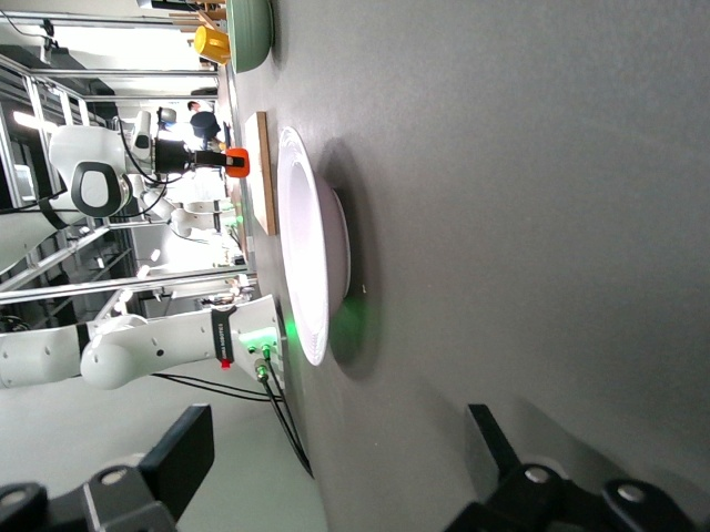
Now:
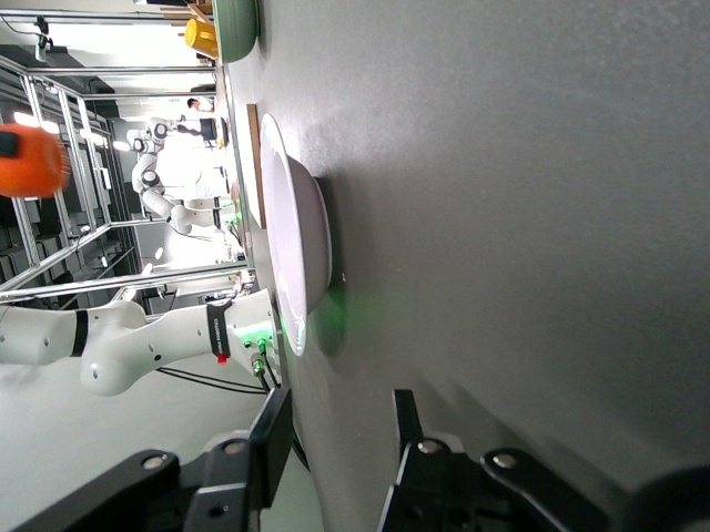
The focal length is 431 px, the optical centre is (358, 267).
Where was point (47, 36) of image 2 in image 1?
[52, 38]
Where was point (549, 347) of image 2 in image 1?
[597, 370]
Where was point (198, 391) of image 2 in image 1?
[200, 396]
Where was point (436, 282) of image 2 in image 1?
[472, 300]
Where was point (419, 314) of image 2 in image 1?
[451, 330]
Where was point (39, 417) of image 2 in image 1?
[40, 420]
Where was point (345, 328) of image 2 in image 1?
[364, 339]
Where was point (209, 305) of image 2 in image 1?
[213, 310]
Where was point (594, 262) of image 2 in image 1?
[649, 293]
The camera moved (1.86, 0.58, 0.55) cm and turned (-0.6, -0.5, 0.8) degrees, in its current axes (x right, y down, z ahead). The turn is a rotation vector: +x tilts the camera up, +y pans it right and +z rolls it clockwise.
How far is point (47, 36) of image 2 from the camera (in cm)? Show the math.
In image 1: (52, 38)
Lens distortion: small
Corrected for the turn = (52, 38) rotated by (0.6, 0.5, -0.8) degrees = (53, 38)
Shift in x = 53 - 47 = 6 px, too small to triangulate
Depth ≈ 183.0 cm
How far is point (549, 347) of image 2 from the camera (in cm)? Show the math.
In image 1: (597, 370)
Lens distortion: small
Corrected for the turn = (597, 370) rotated by (0.6, 0.5, -0.8) degrees = (603, 362)
Shift in x = 603 - 549 = 54 px
Pixels from centre = 603 - 358 = 245 px
Depth = (focal length × move right - pixels from centre × move ahead) / shift = (431 × 1.86 - 245 × 0.55) / 54 = (801.66 - 134.75) / 54 = 666.91 / 54 = 12.4 cm
